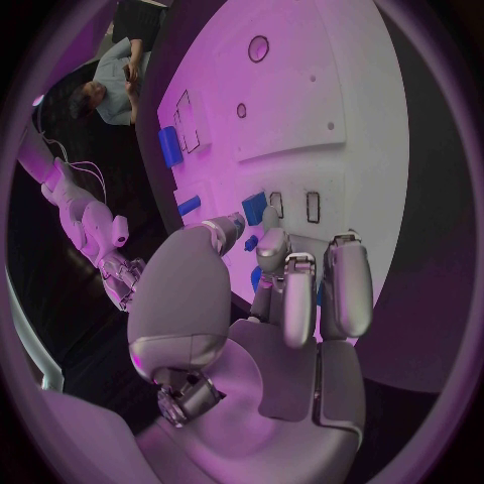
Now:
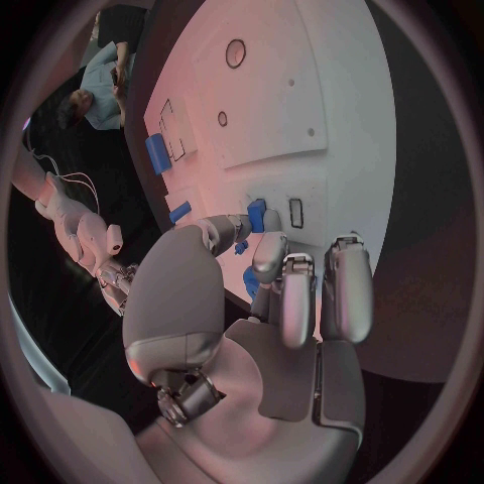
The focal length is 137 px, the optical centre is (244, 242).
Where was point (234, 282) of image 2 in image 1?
[240, 284]
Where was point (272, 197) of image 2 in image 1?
[289, 190]
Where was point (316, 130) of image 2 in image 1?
[335, 124]
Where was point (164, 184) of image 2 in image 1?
[174, 178]
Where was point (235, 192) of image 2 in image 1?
[249, 185]
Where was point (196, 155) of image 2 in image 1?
[210, 148]
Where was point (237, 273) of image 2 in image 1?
[245, 274]
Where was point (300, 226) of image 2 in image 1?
[317, 221]
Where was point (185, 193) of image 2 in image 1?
[195, 187]
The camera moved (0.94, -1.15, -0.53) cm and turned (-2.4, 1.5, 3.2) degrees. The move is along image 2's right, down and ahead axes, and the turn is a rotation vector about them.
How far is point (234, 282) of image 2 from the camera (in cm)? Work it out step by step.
Same point in image 1: (240, 284)
Lens distortion: too large to triangulate
Estimated depth ≈ 30.2 cm
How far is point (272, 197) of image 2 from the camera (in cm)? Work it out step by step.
Same point in image 1: (289, 190)
Lens distortion: too large to triangulate
Estimated depth ≈ 12.2 cm
